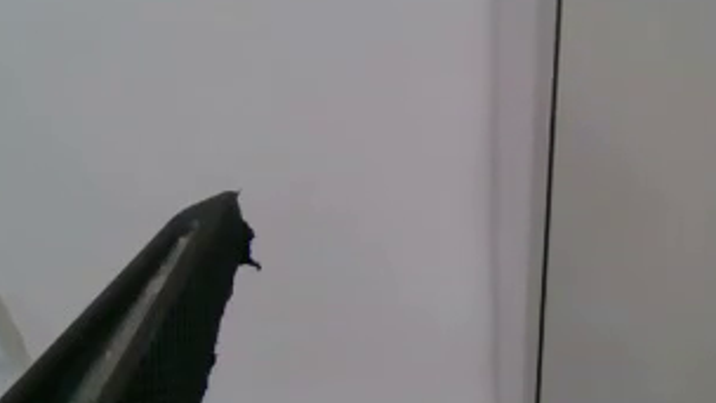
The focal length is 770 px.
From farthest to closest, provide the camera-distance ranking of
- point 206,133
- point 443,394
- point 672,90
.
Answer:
point 443,394, point 206,133, point 672,90

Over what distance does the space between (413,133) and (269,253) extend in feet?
0.53

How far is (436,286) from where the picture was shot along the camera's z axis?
65.4 cm

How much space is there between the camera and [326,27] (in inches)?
21.30

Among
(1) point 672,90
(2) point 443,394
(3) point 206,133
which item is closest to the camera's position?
(1) point 672,90

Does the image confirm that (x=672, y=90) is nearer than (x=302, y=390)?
Yes

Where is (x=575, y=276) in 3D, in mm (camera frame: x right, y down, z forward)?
(106, 36, 361)

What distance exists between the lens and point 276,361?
0.71 meters

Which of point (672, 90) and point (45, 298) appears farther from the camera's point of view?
point (45, 298)

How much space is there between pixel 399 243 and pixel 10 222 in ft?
1.00

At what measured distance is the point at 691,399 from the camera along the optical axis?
1.371 ft

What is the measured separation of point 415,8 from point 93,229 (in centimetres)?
31.3

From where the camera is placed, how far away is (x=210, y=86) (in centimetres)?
57.0

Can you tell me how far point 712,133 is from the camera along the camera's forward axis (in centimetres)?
31.4

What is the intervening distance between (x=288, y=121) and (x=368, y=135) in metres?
0.06

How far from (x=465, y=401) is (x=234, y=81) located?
14.88 inches

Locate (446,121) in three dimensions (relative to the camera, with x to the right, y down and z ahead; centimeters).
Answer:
(6.7, -5.9, 56.8)

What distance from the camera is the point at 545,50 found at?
29.5 centimetres

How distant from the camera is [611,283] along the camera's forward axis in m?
0.36

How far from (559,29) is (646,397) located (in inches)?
9.27

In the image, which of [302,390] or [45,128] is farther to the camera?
[302,390]

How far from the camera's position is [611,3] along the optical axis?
0.28 meters

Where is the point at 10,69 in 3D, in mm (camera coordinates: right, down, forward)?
(-236, -90, 574)
